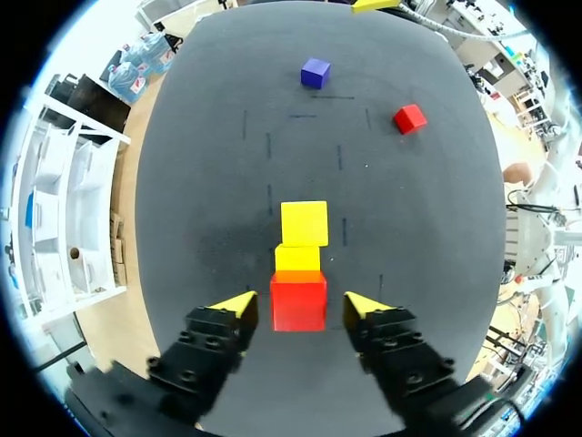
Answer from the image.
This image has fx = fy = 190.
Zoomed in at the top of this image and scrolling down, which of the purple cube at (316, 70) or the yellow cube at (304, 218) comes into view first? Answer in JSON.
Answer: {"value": "the purple cube"}
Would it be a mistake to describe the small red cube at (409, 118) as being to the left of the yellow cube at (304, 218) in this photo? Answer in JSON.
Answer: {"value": "yes"}
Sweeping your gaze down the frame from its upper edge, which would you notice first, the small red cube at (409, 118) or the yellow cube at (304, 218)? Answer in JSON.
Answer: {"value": "the small red cube"}
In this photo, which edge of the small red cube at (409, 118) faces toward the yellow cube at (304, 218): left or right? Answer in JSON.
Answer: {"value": "left"}
